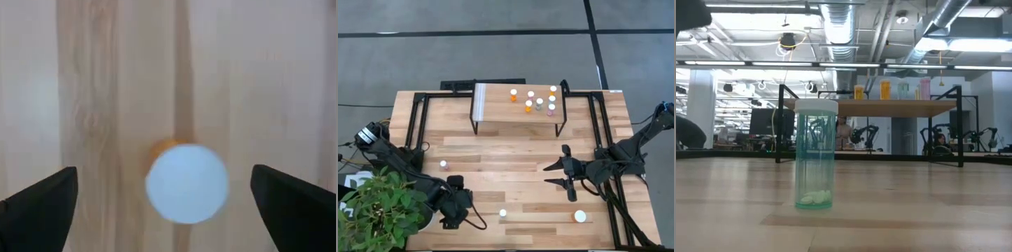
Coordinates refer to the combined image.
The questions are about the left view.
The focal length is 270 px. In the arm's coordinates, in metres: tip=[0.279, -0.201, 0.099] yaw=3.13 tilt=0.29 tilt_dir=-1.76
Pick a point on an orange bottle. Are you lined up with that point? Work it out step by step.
Orange bottle: at (187, 183)
Spot straight below the gripper: (155, 163)
Error right in the image: about 0.018 m
Error up in the image: about -0.012 m
Image right, in the arm's axes = (cos(yaw), sin(yaw)) = (cos(3.13), sin(3.13)) = (-1.000, 0.012)
Image up, in the arm's axes = (-sin(yaw), cos(yaw)) = (-0.012, -1.000)
Move = error right * image right + error up * image up = 0.018 * (-1.000, 0.012) + (-0.012) * (-0.012, -1.000) = (-0.018, 0.012) m
New position = tip + move = (0.279, -0.201) + (-0.018, 0.012) = (0.261, -0.189) m
Distance to move = sqrt((-0.018)^2 + 0.012^2) = 0.022 m
Lined up (within 0.02 m)? 0.022 >= 0.02, so no
